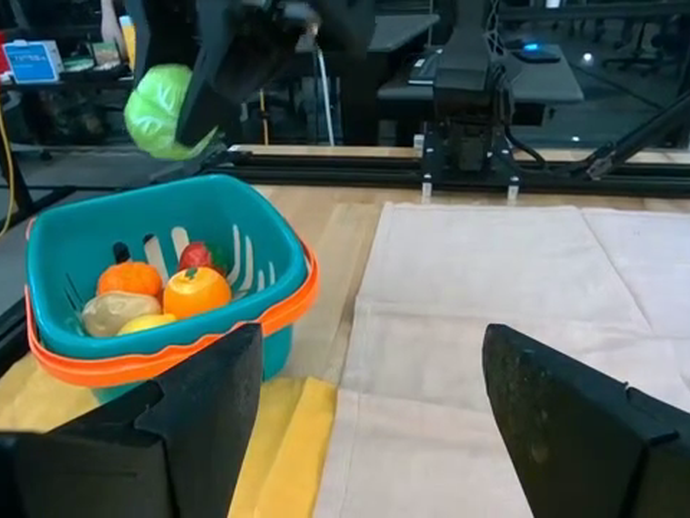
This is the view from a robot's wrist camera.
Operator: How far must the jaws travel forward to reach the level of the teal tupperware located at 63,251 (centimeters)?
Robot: 25.3
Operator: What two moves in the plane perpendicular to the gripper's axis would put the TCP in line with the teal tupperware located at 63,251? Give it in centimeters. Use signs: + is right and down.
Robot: -22.6, 6.1
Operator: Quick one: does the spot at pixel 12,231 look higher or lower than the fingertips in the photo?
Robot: higher
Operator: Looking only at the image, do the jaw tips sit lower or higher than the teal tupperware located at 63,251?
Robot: lower
